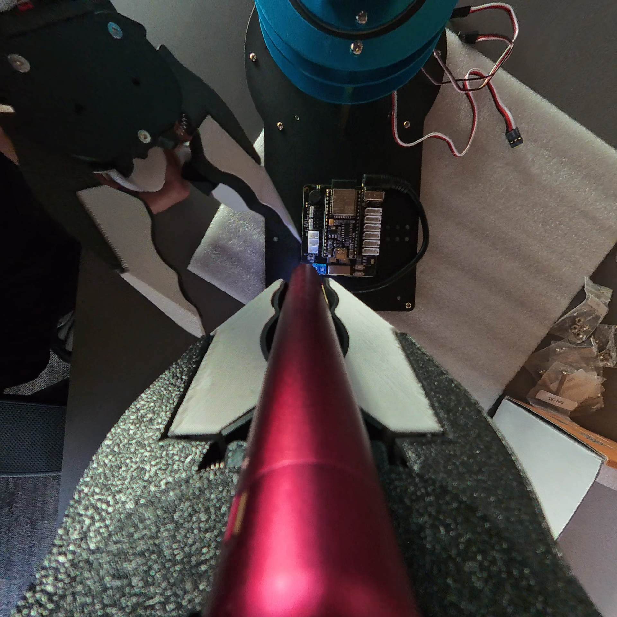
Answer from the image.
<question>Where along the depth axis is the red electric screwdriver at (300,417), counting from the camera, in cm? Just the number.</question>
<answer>4.4</answer>
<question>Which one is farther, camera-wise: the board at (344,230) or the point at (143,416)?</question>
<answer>board at (344,230)</answer>
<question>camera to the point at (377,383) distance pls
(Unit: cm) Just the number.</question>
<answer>7.5</answer>
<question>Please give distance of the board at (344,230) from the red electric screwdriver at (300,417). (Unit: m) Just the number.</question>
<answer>0.169</answer>
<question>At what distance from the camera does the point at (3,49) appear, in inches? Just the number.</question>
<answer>4.0</answer>
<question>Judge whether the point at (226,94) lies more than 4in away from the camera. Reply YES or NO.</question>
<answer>YES</answer>
